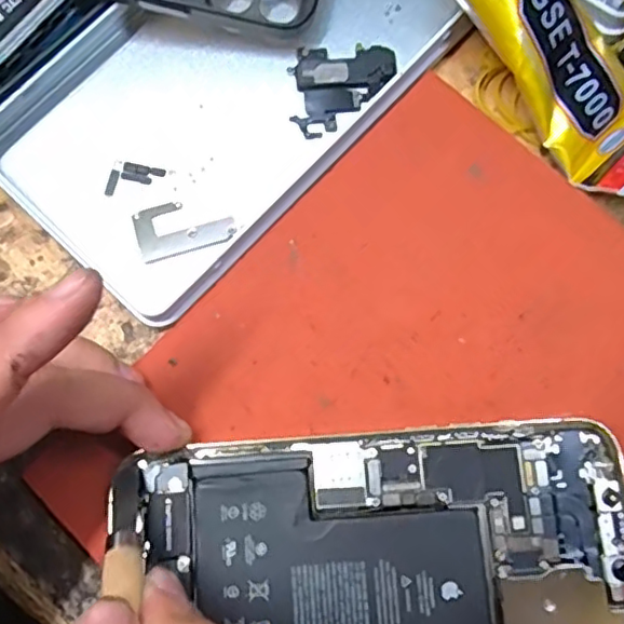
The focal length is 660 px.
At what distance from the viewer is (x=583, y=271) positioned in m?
0.230

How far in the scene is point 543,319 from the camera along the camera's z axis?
0.742ft

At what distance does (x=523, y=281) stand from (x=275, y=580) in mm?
129

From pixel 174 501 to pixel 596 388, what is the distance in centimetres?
14.3

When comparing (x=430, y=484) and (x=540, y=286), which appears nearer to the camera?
(x=430, y=484)

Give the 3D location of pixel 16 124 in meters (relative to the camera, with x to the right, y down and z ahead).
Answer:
(-0.111, -0.070, 0.248)

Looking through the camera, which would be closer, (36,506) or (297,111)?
(36,506)

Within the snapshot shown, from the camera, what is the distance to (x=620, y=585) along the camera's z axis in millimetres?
198

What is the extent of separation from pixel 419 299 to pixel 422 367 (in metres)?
0.024

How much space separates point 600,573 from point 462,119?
161mm

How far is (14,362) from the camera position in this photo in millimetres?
150

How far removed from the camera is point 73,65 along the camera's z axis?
0.250m

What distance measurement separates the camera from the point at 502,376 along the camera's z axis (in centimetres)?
22.1

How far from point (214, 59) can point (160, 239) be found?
2.95 inches

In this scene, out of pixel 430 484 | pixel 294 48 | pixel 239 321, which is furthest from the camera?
pixel 294 48

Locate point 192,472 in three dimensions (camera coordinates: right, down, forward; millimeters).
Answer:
(-38, 52, 213)

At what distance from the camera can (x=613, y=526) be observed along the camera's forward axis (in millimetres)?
204

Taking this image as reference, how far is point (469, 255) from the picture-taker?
233mm

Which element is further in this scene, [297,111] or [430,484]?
[297,111]

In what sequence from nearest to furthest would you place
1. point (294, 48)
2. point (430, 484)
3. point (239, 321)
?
point (430, 484), point (239, 321), point (294, 48)

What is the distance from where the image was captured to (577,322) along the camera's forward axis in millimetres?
225

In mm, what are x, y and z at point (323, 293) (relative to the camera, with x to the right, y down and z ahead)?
(4, -7, 231)
